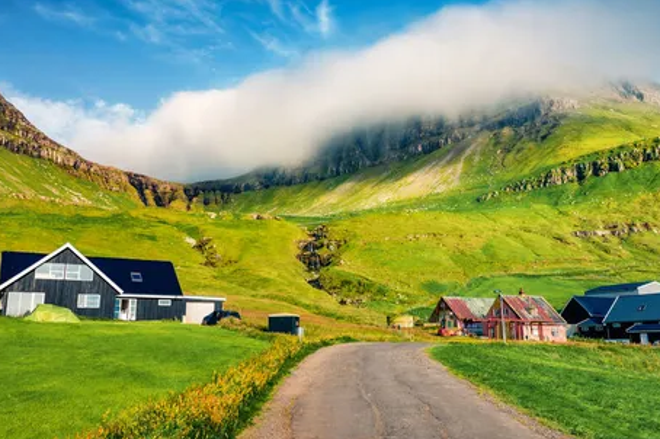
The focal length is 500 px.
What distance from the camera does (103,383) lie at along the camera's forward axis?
965 inches

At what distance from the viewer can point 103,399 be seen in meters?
21.4

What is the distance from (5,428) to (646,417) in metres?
25.0

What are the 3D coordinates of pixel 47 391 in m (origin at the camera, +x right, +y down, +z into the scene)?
(-12.29, 7.53, 21.87)

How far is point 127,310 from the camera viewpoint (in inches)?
2746

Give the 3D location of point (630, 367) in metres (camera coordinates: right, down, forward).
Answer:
(31.95, 15.77, 52.55)

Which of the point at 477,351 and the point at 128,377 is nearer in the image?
the point at 128,377

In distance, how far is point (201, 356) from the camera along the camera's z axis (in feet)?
117

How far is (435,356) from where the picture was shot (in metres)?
45.0

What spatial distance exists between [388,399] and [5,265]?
56355 mm

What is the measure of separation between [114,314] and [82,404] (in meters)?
50.2

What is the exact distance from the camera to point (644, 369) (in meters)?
50.2

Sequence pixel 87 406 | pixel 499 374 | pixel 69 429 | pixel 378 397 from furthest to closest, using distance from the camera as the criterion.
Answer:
1. pixel 499 374
2. pixel 378 397
3. pixel 87 406
4. pixel 69 429

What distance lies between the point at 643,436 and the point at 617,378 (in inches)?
911

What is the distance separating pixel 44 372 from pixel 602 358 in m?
56.6

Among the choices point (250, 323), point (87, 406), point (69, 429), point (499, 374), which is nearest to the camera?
point (69, 429)

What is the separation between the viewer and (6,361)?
90.0 feet

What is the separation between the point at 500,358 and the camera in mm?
45518

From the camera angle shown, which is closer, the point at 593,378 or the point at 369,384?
the point at 369,384

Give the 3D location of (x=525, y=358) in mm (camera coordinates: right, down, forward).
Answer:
(19125, 13639, 48435)

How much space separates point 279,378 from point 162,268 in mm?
53128

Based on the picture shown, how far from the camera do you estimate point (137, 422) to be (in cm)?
1598
